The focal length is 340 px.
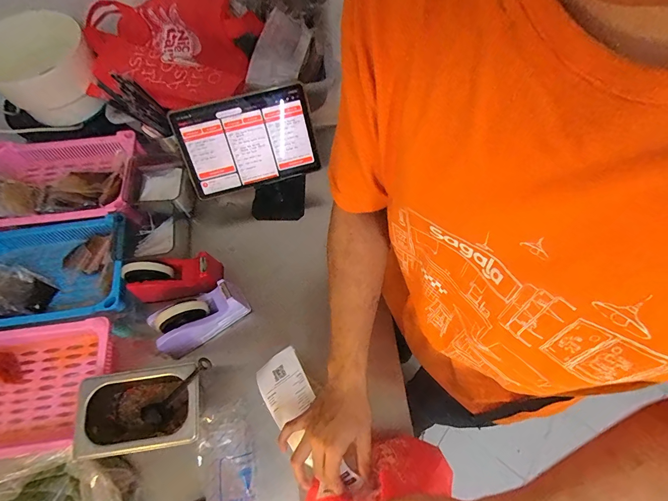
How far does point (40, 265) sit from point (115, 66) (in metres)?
0.488

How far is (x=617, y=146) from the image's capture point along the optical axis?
16.5 cm

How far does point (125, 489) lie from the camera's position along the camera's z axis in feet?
1.696

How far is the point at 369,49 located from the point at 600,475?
40.0cm

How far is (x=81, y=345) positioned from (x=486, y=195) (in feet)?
2.295

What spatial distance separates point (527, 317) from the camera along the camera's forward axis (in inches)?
10.90

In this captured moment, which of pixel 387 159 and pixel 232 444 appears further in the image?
pixel 232 444

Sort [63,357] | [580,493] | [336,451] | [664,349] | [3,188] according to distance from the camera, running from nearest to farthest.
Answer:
[664,349]
[580,493]
[336,451]
[63,357]
[3,188]

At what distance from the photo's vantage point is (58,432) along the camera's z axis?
0.549m

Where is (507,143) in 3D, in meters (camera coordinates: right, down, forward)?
(0.105, -0.064, 0.207)

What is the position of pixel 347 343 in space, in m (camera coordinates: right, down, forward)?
(0.018, 0.123, 0.453)

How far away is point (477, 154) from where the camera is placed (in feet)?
0.743

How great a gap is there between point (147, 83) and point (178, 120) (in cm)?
17.4

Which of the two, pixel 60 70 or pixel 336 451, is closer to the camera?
pixel 336 451

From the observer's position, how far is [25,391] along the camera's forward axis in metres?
0.582

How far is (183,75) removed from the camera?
0.687 m

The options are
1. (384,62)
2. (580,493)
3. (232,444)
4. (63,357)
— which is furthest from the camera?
(63,357)

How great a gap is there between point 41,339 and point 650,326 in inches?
31.82

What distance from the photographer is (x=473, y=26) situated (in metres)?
0.196

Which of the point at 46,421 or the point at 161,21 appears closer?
the point at 46,421

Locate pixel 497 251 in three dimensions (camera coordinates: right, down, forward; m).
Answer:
(0.127, 0.001, 0.265)

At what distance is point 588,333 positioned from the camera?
0.236 meters

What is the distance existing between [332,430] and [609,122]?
15.83 inches
